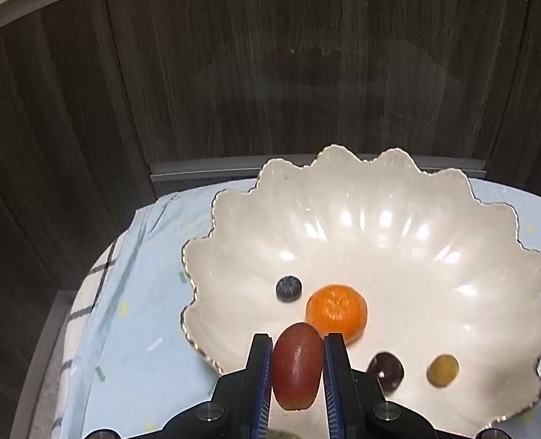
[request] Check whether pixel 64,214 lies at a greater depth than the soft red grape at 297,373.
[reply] Yes.
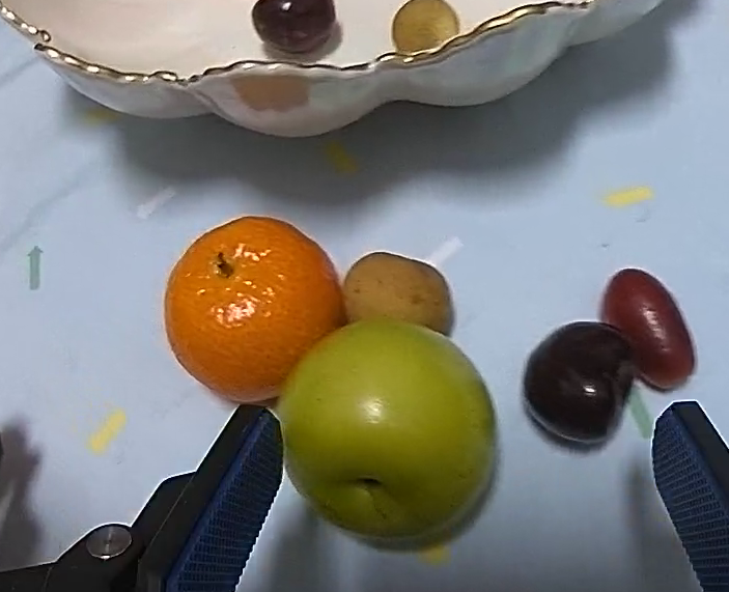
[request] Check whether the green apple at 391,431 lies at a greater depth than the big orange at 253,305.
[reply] No.
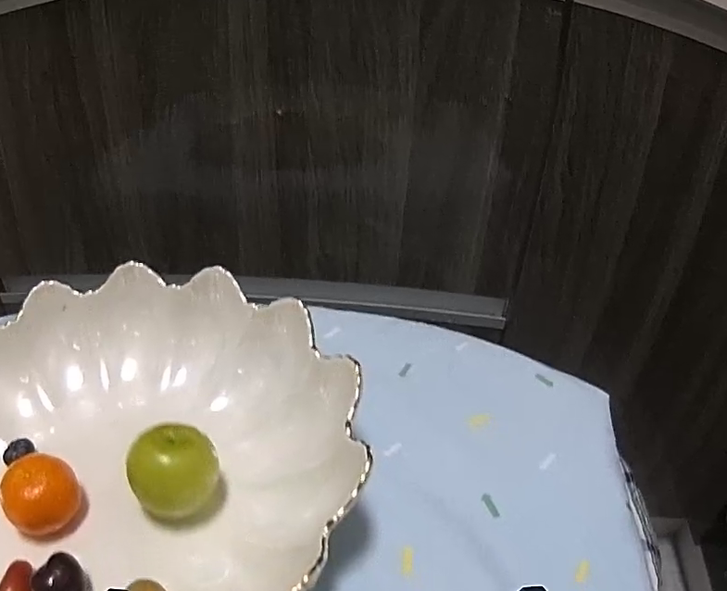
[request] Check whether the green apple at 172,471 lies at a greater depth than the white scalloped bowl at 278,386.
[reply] No.
